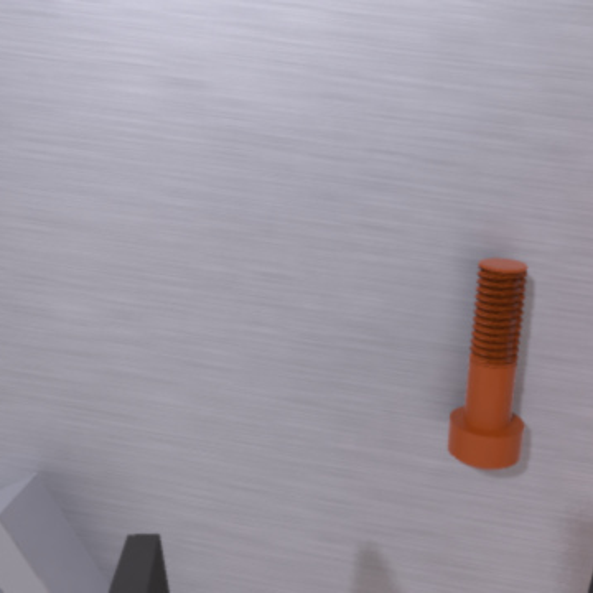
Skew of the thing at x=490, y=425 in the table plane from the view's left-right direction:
89 degrees
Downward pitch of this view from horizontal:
72 degrees
